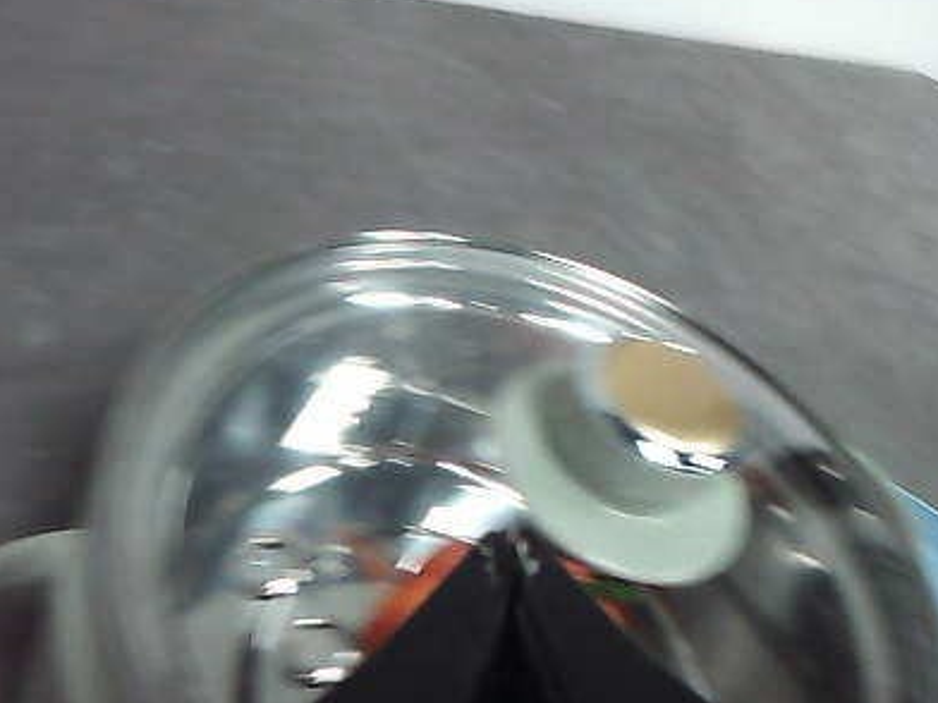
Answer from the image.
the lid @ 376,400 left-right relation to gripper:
left
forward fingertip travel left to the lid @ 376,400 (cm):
20.4
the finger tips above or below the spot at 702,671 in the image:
above
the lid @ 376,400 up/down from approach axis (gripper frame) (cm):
down by 6.6
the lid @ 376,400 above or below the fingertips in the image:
above
